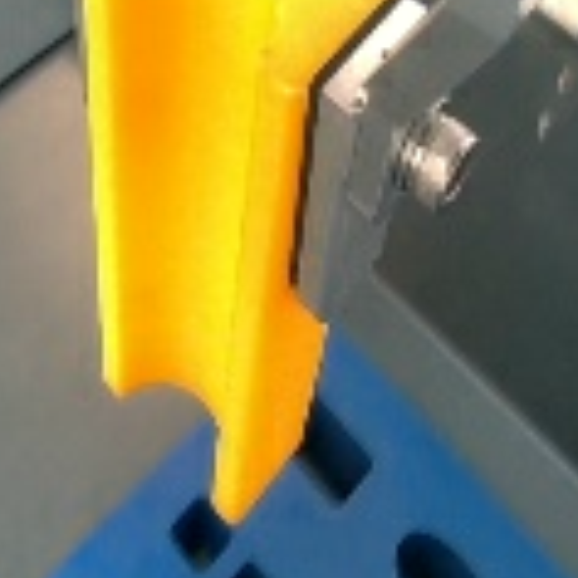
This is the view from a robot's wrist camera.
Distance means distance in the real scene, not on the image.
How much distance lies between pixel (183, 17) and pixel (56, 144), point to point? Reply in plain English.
Somewhere around 0.407 m.
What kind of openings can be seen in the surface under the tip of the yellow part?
It has dark cut-out holes, some squarish and one rounded.
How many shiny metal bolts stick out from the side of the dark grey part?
Just one bolt.
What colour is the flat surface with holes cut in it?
The surface with holes in it is blue.
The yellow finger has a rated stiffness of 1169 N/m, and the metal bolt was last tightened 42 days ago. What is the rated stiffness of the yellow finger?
The yellow finger's rated stiffness is 1169 N/m.
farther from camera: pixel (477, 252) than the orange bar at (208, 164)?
yes
